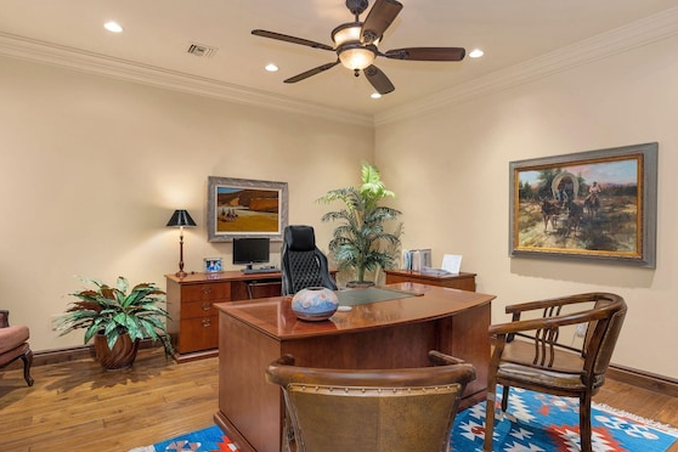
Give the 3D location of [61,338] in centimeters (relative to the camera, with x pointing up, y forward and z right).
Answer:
(-108, 393, -266)

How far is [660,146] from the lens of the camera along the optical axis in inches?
121

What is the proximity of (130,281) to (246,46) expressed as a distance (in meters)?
2.66

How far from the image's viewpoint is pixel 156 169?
174 inches

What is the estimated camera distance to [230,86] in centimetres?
481

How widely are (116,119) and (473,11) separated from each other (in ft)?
11.6

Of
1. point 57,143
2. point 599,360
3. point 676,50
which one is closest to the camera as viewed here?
point 599,360

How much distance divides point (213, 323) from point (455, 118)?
3592mm

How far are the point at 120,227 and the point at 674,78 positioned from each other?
513cm

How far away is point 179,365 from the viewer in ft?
12.5

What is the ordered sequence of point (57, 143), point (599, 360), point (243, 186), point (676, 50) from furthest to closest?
point (243, 186) > point (57, 143) > point (676, 50) > point (599, 360)

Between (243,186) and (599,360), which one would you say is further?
(243,186)

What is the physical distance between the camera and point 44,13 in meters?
3.30

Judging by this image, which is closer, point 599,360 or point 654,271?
point 599,360

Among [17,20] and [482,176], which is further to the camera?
[482,176]

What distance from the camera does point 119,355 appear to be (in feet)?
11.8

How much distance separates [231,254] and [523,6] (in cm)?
384

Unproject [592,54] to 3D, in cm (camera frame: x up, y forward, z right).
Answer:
(152, 348, 224)

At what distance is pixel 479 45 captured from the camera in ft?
11.9

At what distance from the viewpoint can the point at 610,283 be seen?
11.0 feet

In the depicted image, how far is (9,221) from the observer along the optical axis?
3.69 meters

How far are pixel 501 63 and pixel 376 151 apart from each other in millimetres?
2355

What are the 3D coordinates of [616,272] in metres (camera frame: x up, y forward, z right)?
(-0.40, 3.31, 2.38)
